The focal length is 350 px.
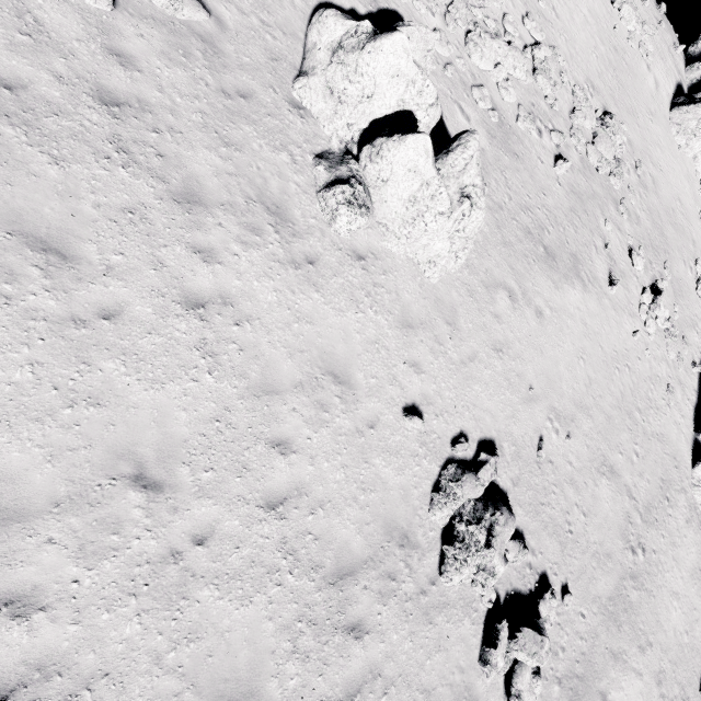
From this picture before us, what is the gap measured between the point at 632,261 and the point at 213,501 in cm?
2141

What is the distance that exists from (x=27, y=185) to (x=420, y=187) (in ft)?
24.7

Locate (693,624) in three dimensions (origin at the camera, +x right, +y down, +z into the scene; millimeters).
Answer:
(16257, 12990, 16594)

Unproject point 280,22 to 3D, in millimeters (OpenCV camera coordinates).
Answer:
(-1828, -8621, 9211)

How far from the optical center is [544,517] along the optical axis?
11.6 m

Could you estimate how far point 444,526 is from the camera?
9.12 metres

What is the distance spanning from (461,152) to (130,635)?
38.5 feet

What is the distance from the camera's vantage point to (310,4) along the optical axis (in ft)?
32.4

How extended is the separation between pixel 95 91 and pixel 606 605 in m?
20.8

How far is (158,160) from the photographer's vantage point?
272 inches

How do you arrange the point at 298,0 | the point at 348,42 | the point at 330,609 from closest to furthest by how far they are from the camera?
the point at 330,609 < the point at 348,42 < the point at 298,0

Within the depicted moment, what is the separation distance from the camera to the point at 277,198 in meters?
8.15

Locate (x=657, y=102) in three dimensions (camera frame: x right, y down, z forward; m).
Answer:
(19.48, -15.73, 22.22)

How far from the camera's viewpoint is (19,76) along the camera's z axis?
597 cm

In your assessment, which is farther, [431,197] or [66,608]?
[431,197]

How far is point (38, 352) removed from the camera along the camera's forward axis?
536 cm

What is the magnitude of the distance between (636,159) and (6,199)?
27.0m

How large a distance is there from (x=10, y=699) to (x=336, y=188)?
10.0 m

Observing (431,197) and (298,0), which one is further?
(298,0)

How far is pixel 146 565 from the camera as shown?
5.61 m

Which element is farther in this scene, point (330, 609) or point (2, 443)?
point (330, 609)

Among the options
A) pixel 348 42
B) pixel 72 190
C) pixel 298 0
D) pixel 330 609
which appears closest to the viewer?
pixel 72 190

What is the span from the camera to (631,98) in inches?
797
